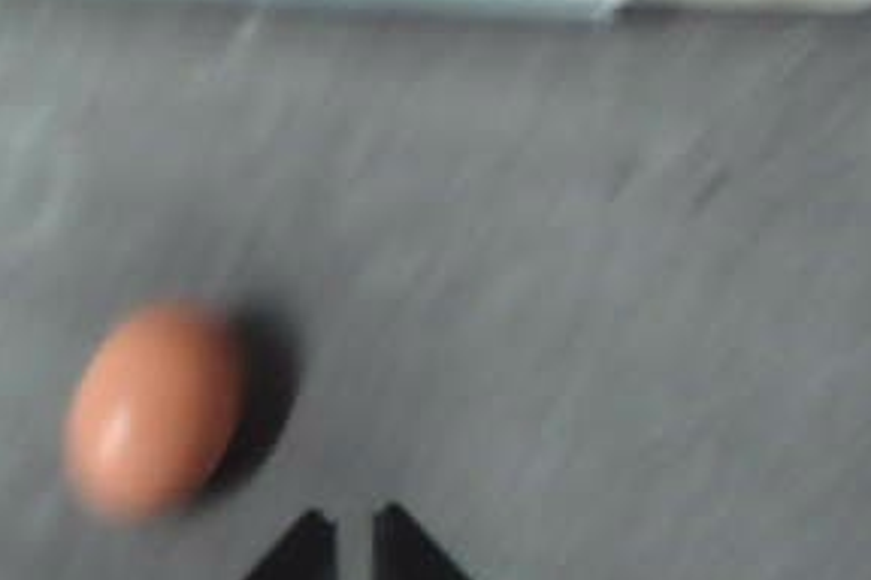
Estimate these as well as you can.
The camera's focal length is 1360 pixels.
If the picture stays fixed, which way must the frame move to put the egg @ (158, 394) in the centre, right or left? left
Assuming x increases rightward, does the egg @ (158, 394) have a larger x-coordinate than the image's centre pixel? no
